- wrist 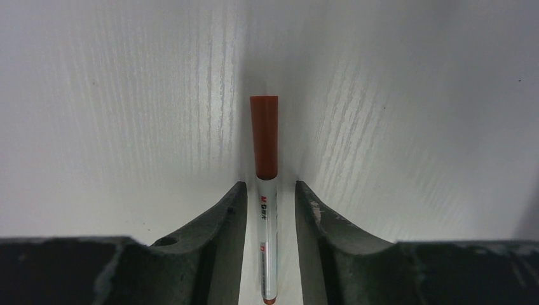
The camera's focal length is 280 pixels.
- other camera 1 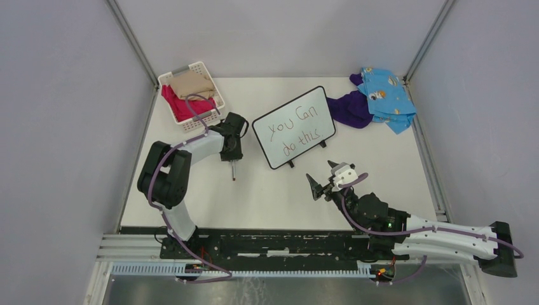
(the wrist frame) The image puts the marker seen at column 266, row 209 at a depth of 14.5 cm.
